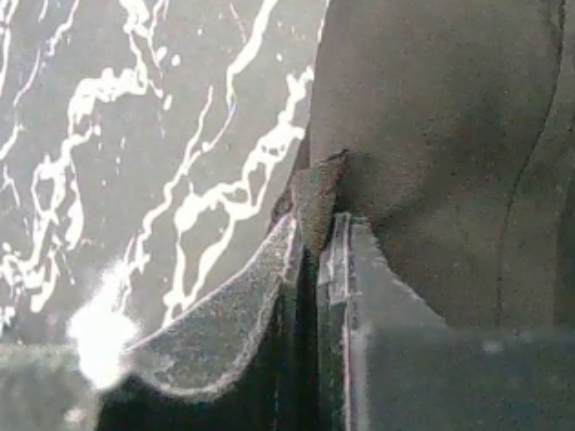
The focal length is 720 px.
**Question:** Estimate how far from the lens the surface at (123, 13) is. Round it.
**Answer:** 43 cm

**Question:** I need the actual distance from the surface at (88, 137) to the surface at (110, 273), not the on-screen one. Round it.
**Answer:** 8 cm

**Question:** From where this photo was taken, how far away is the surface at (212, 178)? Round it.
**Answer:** 39 cm

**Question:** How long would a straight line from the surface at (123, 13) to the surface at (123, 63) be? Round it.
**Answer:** 3 cm

